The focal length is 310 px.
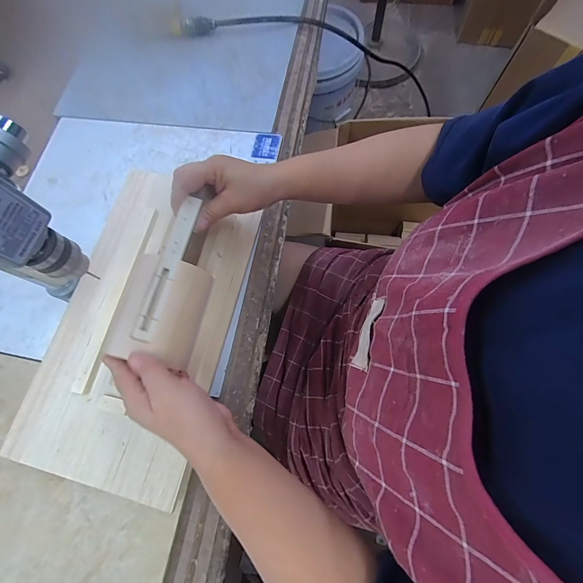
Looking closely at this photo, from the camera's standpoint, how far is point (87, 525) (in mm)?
336

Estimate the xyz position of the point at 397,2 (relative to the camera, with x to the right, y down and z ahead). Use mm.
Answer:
(459, -1247, 1324)

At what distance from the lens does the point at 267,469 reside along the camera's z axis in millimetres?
247

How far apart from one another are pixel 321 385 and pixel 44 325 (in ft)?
1.279

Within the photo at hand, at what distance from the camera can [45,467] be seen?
13.08 inches

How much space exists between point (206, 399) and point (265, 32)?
626 mm

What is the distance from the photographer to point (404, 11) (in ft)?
4.602

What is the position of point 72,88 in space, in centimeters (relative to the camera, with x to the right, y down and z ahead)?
(-39.5, -36.5, 55.2)

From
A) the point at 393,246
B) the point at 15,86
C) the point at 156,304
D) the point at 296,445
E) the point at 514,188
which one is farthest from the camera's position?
the point at 393,246

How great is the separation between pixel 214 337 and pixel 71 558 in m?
0.273

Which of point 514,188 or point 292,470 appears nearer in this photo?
point 514,188

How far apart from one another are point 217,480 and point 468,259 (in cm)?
23.5

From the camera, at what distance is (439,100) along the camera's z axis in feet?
4.406

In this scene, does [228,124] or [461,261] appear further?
[228,124]

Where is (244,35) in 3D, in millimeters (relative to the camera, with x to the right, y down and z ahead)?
(-84, -459, 549)

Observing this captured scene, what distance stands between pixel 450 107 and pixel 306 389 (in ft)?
4.851

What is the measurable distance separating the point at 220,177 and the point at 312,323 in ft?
0.894

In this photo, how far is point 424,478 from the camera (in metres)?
0.167

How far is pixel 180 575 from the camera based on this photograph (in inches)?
12.84

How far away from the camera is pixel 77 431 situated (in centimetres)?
34.2

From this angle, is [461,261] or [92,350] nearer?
[461,261]

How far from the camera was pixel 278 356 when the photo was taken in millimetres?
496

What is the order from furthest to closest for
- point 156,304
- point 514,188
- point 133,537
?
point 133,537
point 156,304
point 514,188
